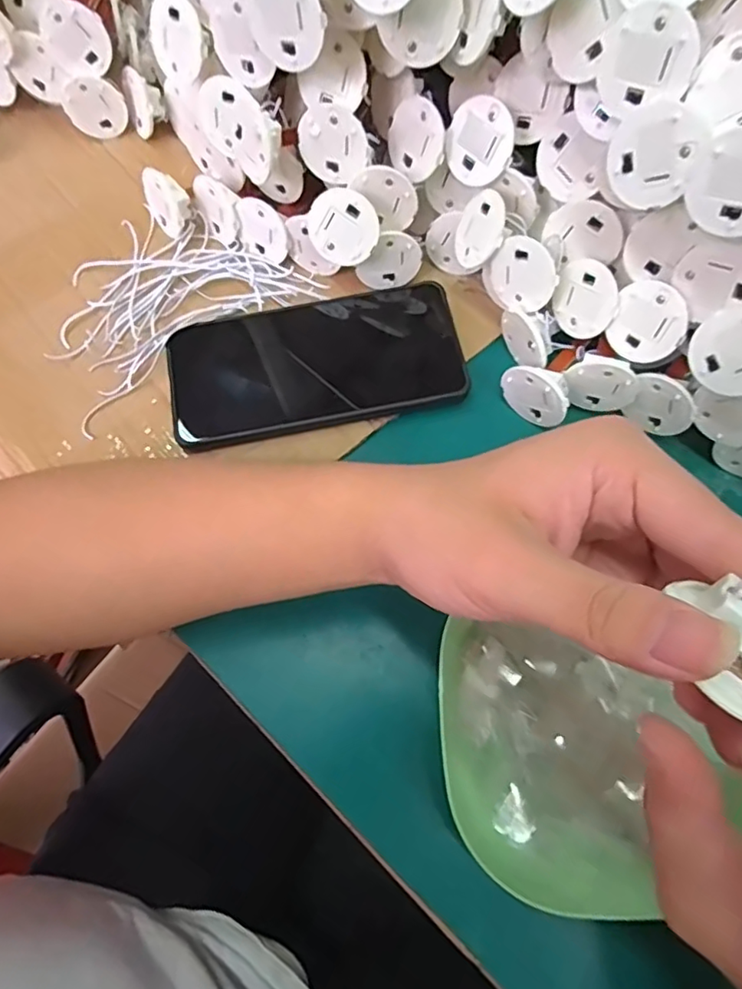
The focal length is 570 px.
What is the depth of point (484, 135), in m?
0.291
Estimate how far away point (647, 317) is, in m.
0.280
